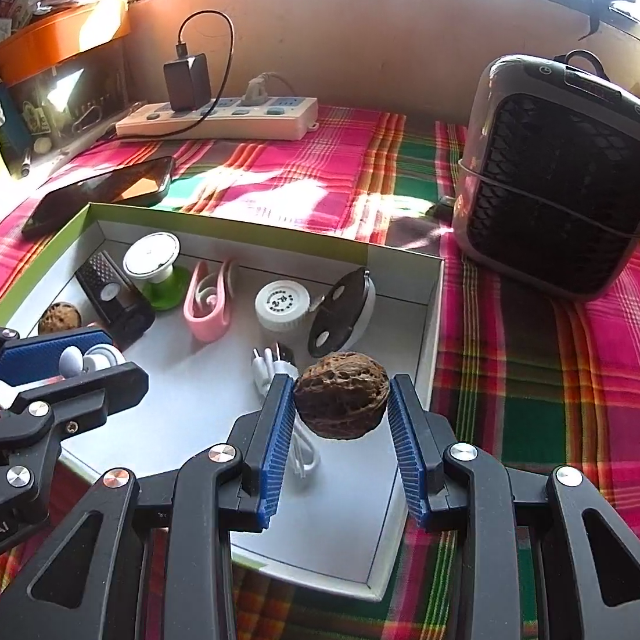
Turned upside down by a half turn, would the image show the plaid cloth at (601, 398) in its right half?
no

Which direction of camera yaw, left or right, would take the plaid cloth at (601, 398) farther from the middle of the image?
left

